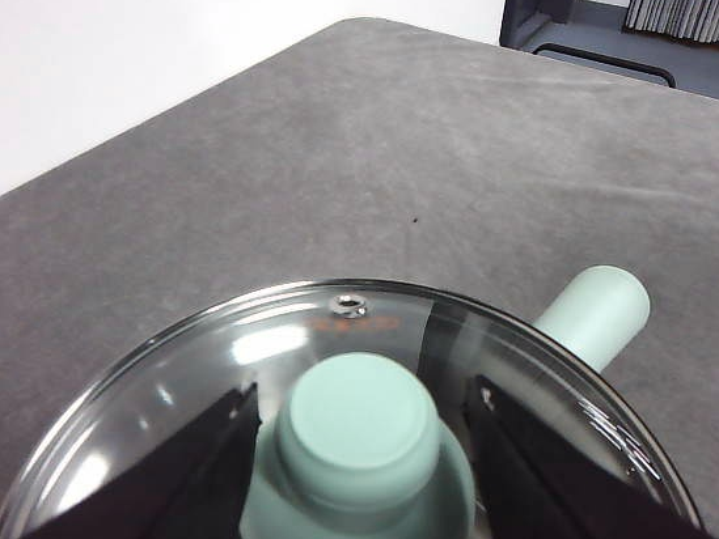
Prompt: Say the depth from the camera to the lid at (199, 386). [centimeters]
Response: Estimated at 17.9 cm.

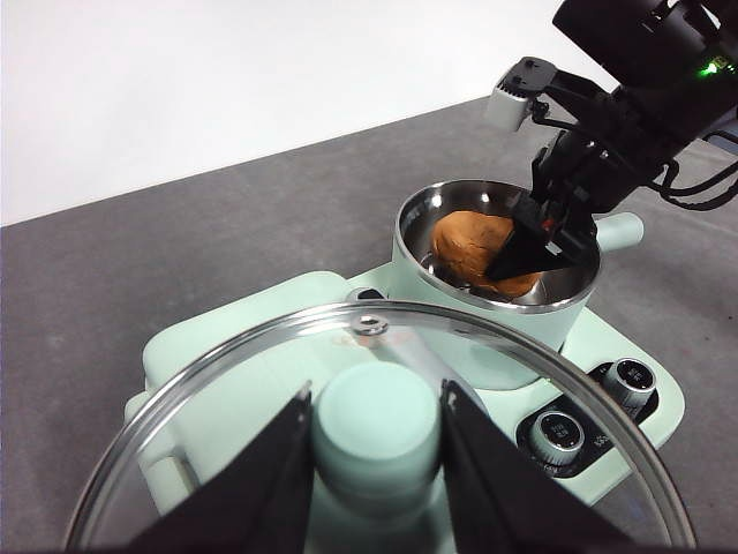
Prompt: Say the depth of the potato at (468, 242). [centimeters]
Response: Estimated at 41.4 cm.

